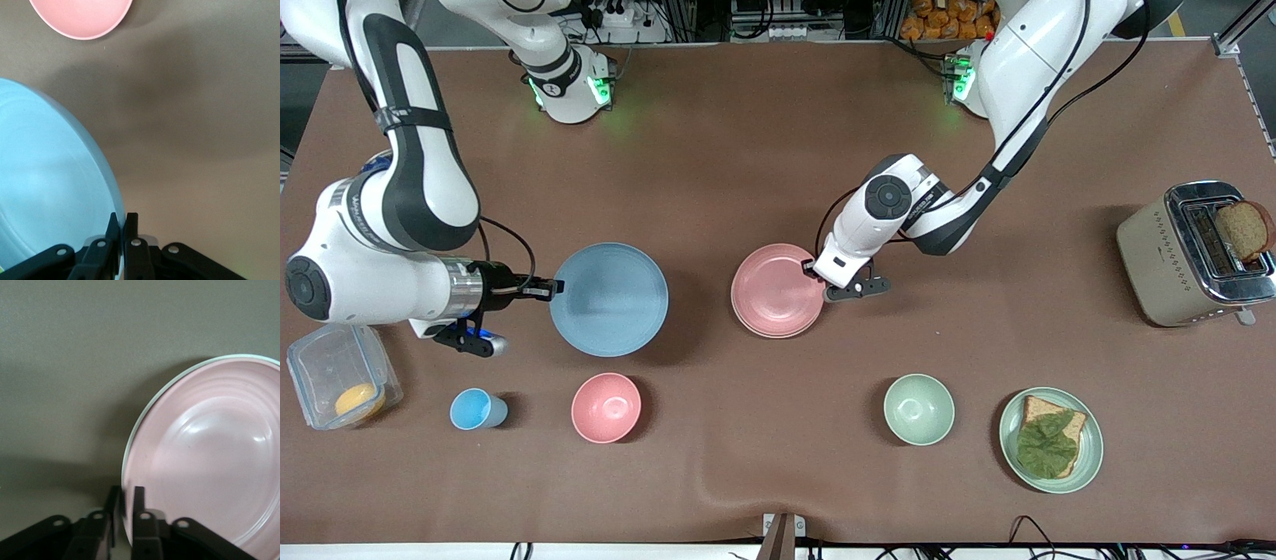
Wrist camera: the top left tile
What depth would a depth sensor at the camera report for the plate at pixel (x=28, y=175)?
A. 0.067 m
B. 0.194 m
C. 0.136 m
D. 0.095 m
B
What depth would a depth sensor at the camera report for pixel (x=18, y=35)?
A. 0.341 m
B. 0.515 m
A
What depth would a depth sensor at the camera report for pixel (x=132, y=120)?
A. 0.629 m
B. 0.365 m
B
